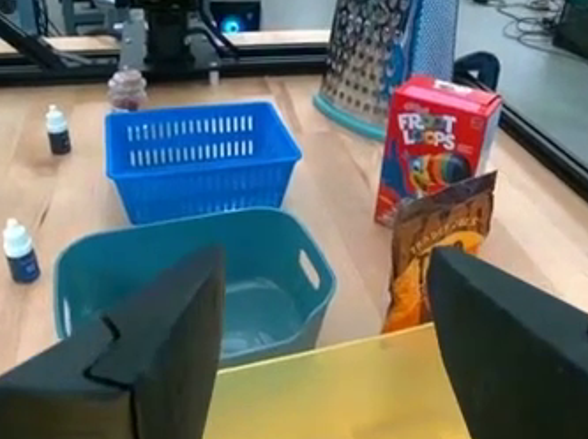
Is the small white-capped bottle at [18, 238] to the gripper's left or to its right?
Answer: Left.
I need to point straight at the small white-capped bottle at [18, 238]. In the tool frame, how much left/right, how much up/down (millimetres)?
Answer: Left: 190 mm, down: 124 mm.
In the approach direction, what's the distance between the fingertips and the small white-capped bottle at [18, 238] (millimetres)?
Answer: 255 mm.
